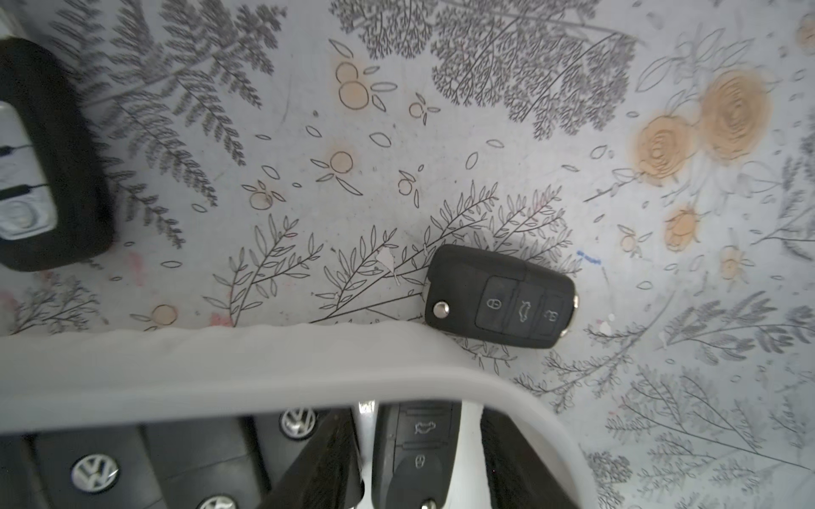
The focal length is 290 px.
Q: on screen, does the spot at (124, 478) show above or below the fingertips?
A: The spot at (124, 478) appears below the fingertips in the photo.
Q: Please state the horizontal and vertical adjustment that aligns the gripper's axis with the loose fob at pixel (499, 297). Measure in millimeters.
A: In the end effector's frame, pointing the fingers straight at the loose fob at pixel (499, 297) calls for a shift of 35 millimeters to the right and 23 millimeters up.
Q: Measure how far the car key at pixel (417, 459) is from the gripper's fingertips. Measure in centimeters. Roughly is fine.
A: Around 3 centimeters to the car key at pixel (417, 459).
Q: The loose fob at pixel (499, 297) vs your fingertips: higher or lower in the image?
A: In the image, the loose fob at pixel (499, 297) appears higher than the fingertips.
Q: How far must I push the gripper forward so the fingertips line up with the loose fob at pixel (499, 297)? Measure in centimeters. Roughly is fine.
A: Still 3 centimeters.
